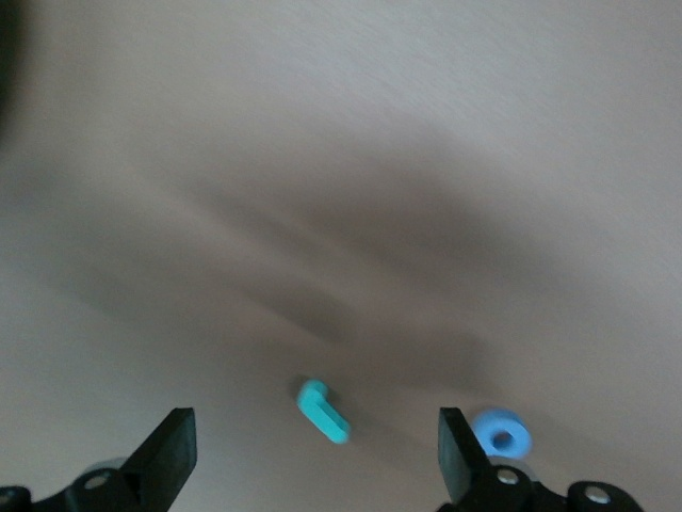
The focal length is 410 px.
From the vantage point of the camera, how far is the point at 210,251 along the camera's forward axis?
0.188 m

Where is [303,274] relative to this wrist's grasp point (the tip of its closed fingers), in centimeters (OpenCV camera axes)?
(-0.8, -5.6, 2.3)

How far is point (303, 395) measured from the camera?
20.2 cm

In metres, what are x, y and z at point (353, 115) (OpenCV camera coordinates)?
(0.004, -0.057, 0.163)

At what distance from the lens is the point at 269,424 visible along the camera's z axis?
215 millimetres

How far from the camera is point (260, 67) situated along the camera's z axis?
16.1cm

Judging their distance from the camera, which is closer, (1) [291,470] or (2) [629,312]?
(2) [629,312]

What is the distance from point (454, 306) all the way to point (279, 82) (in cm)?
11.9

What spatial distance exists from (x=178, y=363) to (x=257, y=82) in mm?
140

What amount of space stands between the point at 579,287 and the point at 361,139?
111mm

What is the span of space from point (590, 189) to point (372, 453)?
0.529 feet

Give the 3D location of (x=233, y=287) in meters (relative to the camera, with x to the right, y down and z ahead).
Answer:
(-0.051, 0.012, 0.193)

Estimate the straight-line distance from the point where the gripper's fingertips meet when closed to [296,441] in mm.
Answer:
63

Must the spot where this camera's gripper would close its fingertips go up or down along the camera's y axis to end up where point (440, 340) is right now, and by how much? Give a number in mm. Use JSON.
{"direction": "up", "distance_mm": 25}

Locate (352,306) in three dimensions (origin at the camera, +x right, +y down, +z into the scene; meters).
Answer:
(0.004, 0.021, 0.189)

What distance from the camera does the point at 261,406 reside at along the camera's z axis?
21.2cm

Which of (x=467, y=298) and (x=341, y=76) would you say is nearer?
(x=341, y=76)

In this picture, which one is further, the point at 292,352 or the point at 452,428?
the point at 292,352

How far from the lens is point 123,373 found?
0.705ft

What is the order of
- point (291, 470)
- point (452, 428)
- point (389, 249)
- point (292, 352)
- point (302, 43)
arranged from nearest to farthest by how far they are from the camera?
point (452, 428), point (302, 43), point (389, 249), point (292, 352), point (291, 470)

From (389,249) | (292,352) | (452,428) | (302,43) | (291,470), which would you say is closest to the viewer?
(452,428)

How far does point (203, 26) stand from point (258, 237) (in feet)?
0.282

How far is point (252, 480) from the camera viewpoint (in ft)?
0.749

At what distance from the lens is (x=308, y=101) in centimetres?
16.3

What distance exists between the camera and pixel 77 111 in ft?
0.572

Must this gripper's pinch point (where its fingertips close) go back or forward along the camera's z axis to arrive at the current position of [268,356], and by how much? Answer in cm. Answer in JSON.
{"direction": "forward", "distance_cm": 3.8}

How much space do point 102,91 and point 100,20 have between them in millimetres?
26
